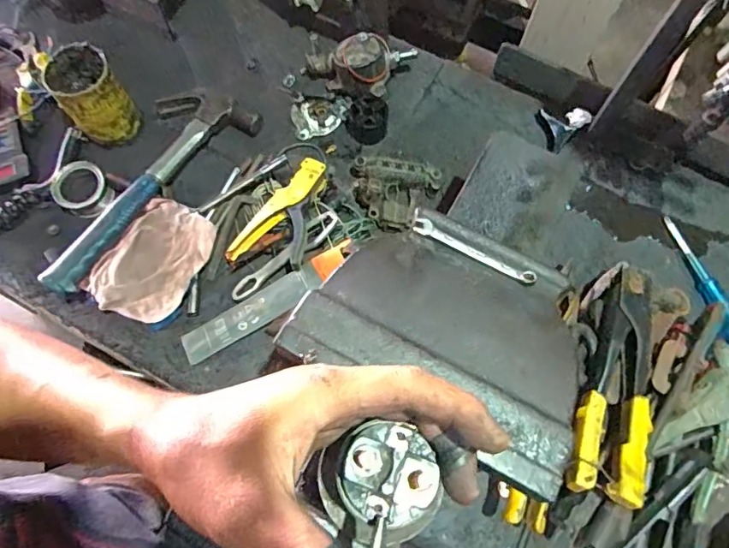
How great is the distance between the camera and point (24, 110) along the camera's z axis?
71.9cm

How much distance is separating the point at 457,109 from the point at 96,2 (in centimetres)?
54.3

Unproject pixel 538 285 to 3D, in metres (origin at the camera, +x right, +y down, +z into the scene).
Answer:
(0.149, 0.010, 0.448)

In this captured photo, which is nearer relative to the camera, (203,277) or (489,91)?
(203,277)

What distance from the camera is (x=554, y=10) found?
0.738m

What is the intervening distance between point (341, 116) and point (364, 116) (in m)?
0.054

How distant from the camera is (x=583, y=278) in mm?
637

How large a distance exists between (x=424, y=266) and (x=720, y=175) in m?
0.540

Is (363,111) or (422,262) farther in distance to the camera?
(363,111)

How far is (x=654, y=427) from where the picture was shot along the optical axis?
0.495 metres

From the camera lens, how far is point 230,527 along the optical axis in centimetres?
20.9

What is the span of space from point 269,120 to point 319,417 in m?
0.596

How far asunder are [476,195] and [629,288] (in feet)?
0.651

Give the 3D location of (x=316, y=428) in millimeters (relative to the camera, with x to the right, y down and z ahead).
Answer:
(-21, 67, 225)

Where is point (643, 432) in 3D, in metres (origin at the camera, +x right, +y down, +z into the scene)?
(0.251, 0.143, 0.470)

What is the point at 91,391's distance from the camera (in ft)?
0.939

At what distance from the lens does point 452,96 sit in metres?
0.755

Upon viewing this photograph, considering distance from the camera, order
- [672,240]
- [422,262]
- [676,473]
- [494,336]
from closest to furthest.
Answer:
1. [494,336]
2. [422,262]
3. [676,473]
4. [672,240]

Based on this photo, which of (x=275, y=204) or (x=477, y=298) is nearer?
(x=477, y=298)

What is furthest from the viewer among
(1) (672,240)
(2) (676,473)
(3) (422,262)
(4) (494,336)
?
(1) (672,240)

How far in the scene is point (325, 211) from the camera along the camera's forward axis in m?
0.635

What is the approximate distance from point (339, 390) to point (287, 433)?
0.029m

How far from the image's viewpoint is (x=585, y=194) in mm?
701
